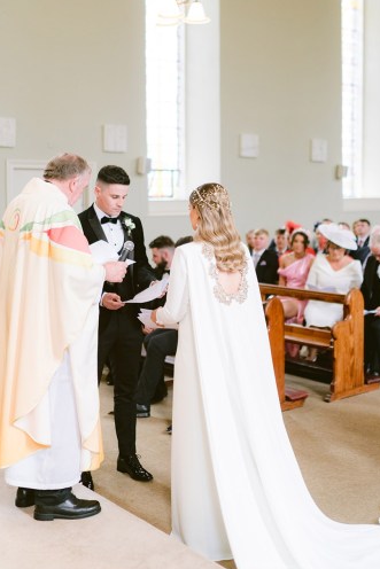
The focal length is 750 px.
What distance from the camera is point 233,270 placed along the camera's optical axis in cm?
349

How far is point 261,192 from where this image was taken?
39.6 ft

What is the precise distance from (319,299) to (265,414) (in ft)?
10.0

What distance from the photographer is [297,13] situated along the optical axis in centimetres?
1224

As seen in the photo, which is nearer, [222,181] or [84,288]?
[84,288]

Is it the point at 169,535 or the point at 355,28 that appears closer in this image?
the point at 169,535

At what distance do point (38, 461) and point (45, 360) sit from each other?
1.52ft

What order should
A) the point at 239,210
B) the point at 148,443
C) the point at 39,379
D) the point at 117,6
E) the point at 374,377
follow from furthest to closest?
the point at 239,210 → the point at 117,6 → the point at 374,377 → the point at 148,443 → the point at 39,379

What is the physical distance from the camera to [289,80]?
40.3ft

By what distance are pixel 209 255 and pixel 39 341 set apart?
0.87m

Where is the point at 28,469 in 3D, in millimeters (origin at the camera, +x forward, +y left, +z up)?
(3336, 718, -822)

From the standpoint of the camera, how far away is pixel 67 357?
10.9ft

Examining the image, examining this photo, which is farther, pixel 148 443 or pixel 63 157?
pixel 148 443

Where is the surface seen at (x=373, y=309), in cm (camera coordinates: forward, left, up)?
(719, -177, -24)

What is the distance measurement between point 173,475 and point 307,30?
1045cm

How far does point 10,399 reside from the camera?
3276mm

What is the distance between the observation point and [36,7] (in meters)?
9.12

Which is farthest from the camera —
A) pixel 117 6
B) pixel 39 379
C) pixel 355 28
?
pixel 355 28

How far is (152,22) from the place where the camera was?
36.2ft

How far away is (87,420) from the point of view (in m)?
3.35

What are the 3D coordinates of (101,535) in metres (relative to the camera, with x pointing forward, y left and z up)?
(3.32, 0.39, -1.11)

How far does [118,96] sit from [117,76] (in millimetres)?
275

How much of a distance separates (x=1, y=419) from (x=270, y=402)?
48.7 inches
